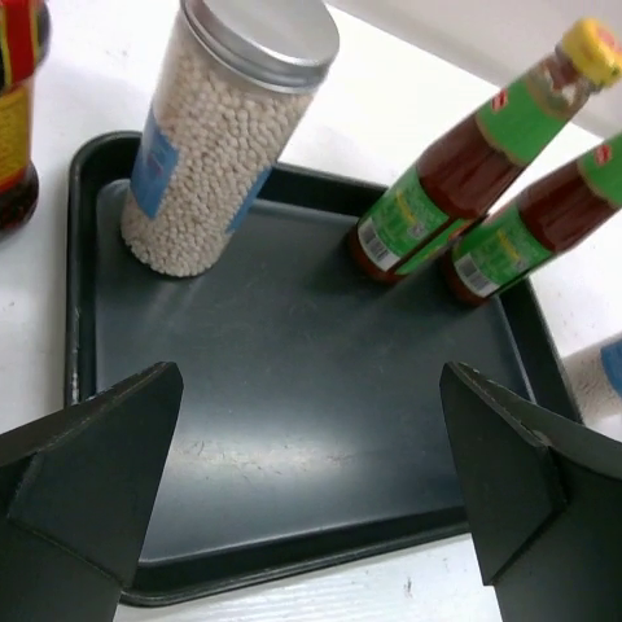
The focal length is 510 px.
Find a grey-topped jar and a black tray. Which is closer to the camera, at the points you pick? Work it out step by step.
Grey-topped jar: pixel (246, 61), depth ≈ 17.0 cm
Black tray: pixel (310, 463), depth ≈ 27.5 cm
Compare the depths: 17.0 < 27.5
Closer to the camera: grey-topped jar
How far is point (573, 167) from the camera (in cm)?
31.2
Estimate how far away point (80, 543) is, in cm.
9.1
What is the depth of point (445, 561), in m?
0.290
